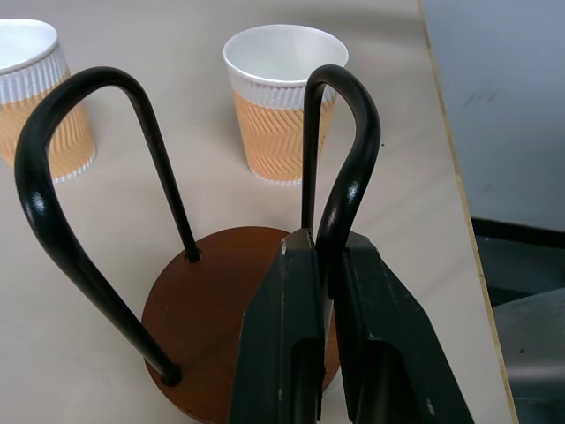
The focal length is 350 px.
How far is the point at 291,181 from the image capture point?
0.813ft

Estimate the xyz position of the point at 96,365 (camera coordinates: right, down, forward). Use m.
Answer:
(-0.087, 0.072, 0.162)

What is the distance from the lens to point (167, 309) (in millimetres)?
163

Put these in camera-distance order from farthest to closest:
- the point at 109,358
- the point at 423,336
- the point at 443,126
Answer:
the point at 443,126, the point at 109,358, the point at 423,336

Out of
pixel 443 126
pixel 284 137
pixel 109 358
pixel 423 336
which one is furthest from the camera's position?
pixel 443 126

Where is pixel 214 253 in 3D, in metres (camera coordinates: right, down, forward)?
(-0.036, 0.022, 0.186)

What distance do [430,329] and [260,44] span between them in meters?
0.216

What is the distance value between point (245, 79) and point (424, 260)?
148mm

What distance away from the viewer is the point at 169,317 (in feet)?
0.527

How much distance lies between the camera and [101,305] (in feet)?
0.295

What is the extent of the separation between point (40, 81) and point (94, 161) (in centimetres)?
6.9

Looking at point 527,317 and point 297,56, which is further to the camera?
point 527,317

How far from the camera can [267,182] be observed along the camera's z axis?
0.249 metres

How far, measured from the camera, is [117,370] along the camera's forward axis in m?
0.159

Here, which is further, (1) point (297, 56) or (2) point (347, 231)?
(1) point (297, 56)

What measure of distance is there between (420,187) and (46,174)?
0.230m

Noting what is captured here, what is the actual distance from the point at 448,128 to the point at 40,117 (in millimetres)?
294

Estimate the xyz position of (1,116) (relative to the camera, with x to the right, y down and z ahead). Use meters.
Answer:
(-0.162, -0.056, 0.198)

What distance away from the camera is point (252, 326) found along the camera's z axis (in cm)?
6.4

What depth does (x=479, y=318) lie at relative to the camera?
186 mm

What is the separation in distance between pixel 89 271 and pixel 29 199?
2.1 centimetres

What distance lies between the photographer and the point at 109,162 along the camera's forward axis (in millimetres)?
257

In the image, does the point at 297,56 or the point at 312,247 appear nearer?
the point at 312,247
